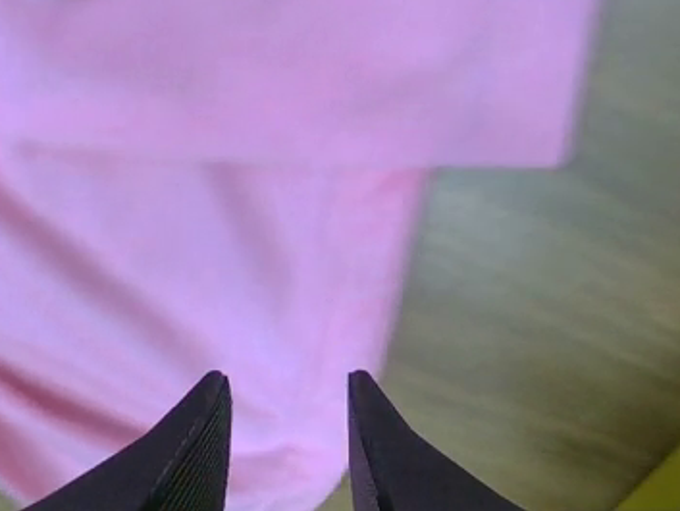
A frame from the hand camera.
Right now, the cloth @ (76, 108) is 10.7 centimeters from the gripper tips.
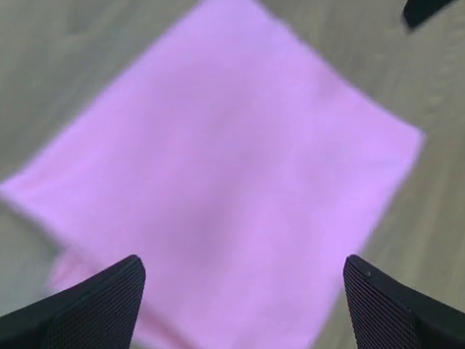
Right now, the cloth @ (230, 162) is 14.8 centimeters from the gripper tips.
